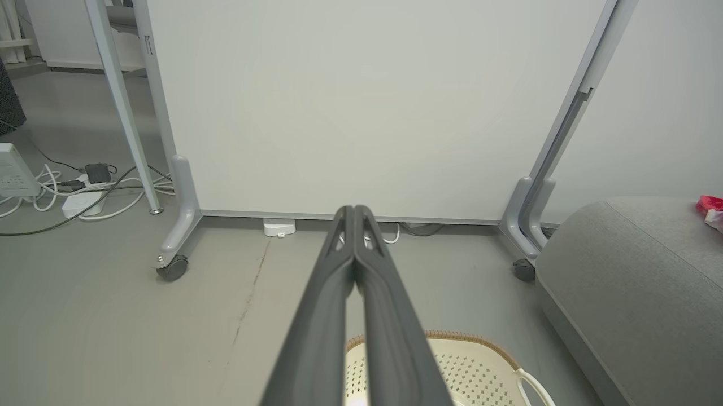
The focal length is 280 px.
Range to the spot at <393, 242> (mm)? 854 mm
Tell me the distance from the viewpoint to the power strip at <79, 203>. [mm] 833 mm
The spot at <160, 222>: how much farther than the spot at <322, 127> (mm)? 152 mm
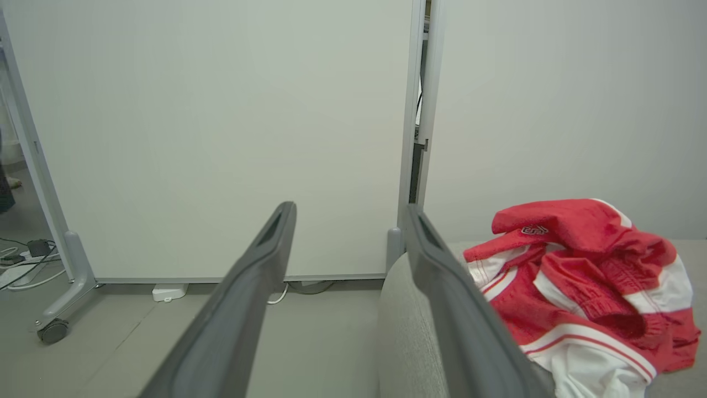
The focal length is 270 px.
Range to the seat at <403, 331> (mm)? 370 mm
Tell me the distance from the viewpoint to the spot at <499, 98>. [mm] 666 mm
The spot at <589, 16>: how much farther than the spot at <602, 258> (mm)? 340 mm
